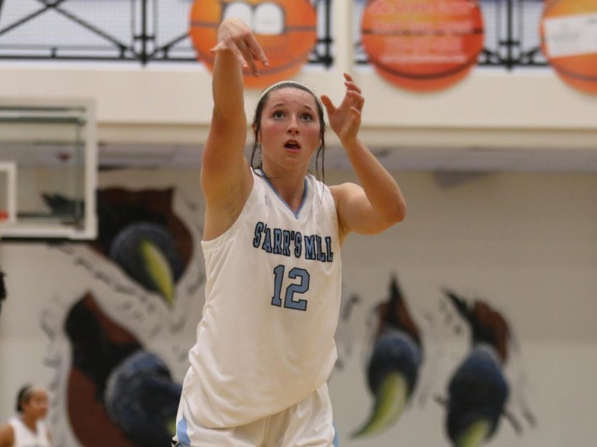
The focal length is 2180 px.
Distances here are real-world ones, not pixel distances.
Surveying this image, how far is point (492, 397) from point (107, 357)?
4228 mm

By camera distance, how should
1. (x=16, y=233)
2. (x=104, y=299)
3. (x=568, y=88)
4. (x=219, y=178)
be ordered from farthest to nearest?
(x=104, y=299) > (x=568, y=88) > (x=16, y=233) > (x=219, y=178)

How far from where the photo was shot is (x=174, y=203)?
77.2ft

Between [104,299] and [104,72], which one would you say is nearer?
[104,72]

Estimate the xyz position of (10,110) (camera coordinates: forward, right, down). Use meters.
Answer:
(16.50, -2.18, -0.86)

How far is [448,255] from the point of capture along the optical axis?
78.3ft

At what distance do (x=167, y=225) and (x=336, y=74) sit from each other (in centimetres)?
479

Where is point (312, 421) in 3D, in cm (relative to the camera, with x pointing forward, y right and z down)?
(665, 4, 61)

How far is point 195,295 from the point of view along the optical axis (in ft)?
76.7

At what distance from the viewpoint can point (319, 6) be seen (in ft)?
69.2

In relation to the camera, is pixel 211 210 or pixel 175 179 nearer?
pixel 211 210

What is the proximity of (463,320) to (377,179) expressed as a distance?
57.1 feet

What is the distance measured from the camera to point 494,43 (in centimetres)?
2108

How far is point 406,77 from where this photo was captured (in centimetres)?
1917

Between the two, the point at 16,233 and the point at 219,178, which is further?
the point at 16,233

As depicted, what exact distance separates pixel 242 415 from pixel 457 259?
1759cm

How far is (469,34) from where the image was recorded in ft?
63.2

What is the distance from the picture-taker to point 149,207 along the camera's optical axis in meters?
23.5

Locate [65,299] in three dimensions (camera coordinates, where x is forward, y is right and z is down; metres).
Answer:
(23.08, -2.47, 0.80)

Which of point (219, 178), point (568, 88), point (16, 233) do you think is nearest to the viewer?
point (219, 178)

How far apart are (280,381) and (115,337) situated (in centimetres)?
1682

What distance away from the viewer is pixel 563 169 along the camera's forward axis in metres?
23.9

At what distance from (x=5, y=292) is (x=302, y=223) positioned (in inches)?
179
